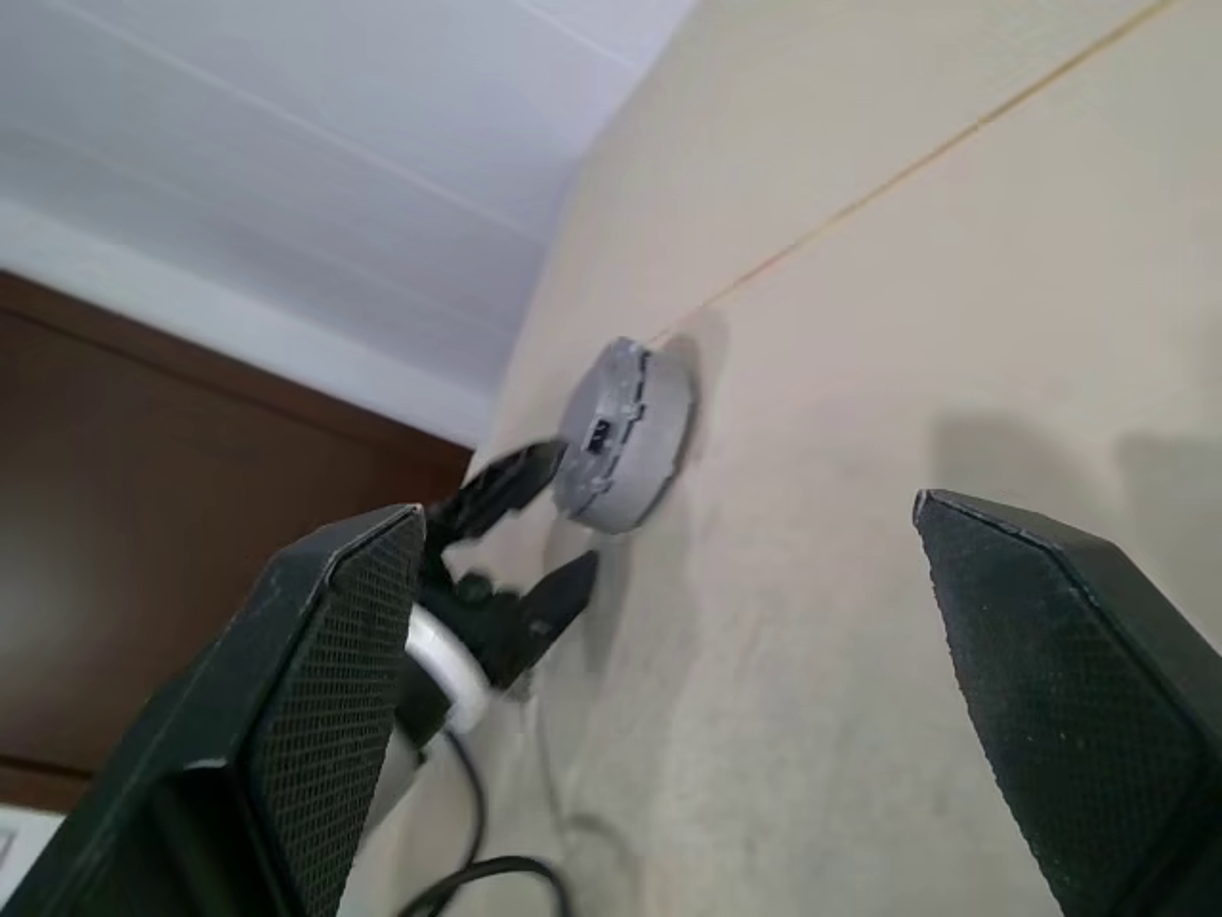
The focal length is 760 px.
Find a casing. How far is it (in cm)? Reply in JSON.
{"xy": [625, 430], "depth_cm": 31.4}
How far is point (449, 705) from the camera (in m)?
0.30
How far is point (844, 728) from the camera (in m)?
0.18
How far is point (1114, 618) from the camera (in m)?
0.07
